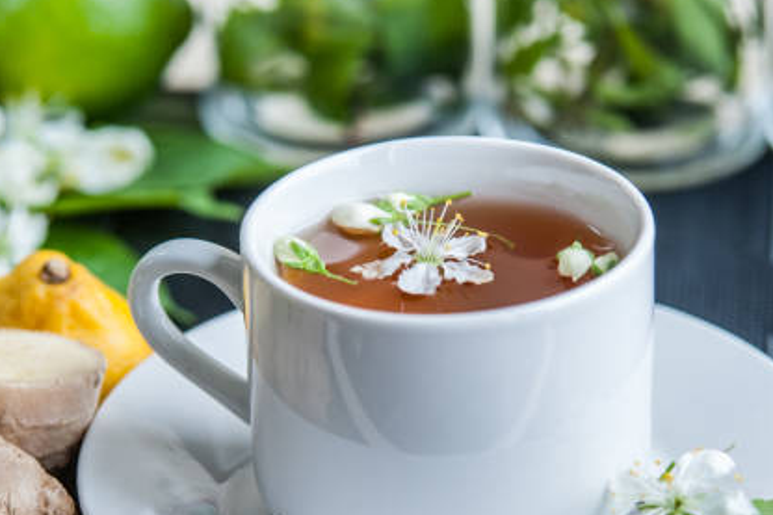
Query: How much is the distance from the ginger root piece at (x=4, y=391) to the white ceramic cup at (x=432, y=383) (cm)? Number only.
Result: 11.0
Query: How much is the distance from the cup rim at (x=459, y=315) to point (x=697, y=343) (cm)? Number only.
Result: 10.6
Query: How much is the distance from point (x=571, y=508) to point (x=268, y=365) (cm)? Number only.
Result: 6.5
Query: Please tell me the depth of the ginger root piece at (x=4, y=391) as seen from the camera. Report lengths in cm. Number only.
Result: 48.2
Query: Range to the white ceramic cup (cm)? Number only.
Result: 42.0
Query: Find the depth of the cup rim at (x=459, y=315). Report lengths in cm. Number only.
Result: 41.9
